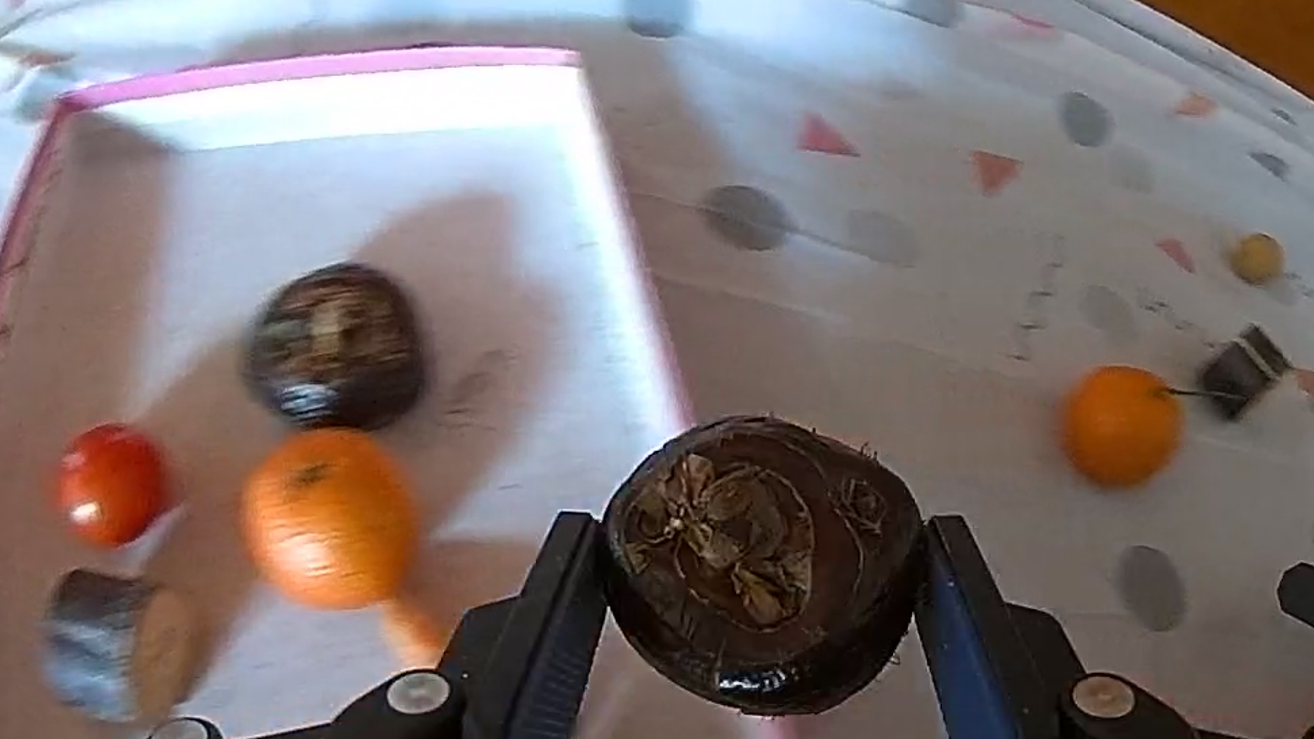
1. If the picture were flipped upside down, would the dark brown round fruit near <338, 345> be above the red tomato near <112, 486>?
no
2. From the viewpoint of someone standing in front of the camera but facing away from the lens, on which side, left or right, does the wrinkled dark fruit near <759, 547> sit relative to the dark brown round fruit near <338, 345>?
right
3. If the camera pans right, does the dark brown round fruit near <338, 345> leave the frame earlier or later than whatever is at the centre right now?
earlier
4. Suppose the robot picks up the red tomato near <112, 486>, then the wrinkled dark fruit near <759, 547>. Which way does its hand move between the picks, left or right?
right
